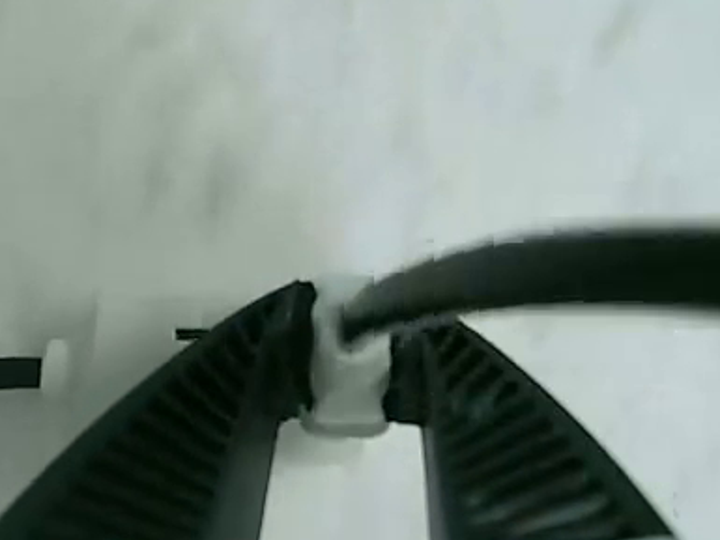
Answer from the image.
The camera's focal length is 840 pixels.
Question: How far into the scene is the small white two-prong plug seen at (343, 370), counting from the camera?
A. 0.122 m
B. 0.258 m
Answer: A. 0.122 m

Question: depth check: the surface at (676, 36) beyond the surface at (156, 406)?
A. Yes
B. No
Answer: A. Yes

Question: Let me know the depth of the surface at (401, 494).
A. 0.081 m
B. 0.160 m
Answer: B. 0.160 m

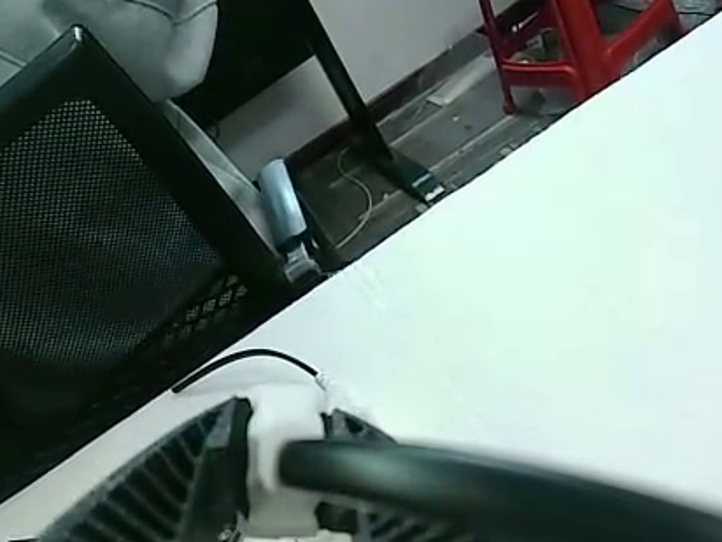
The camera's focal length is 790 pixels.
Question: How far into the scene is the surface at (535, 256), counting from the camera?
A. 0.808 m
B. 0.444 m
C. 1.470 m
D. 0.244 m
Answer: B. 0.444 m

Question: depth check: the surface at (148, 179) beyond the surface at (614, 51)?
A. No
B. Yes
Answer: A. No

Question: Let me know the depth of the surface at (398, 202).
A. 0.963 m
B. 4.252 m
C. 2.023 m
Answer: C. 2.023 m

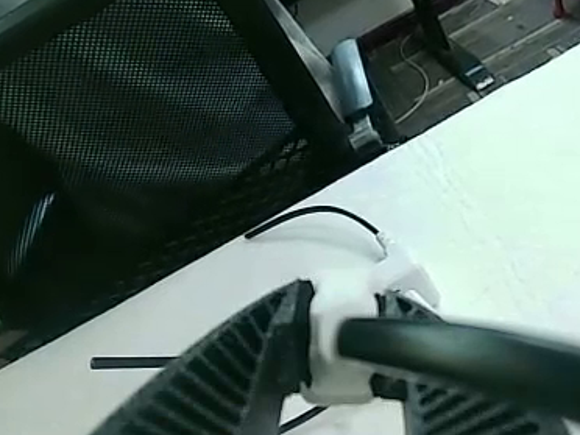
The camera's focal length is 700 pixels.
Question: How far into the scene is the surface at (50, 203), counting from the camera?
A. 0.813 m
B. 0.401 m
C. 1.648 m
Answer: A. 0.813 m

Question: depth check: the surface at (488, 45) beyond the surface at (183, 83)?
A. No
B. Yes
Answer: B. Yes

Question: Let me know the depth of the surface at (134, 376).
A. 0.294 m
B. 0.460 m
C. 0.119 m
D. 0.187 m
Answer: B. 0.460 m

